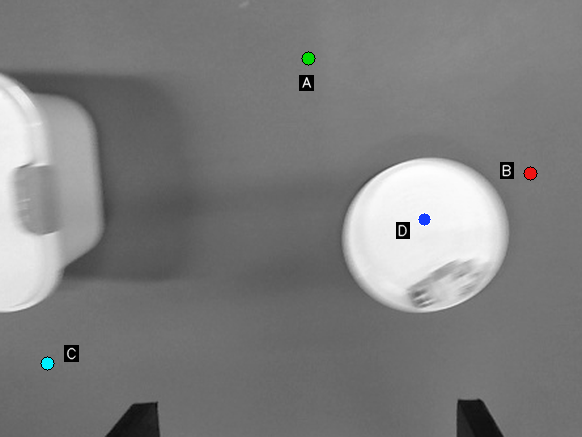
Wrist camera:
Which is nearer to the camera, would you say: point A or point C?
point A
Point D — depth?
about 0.590 m
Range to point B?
about 0.557 m
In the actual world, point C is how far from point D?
about 0.552 m
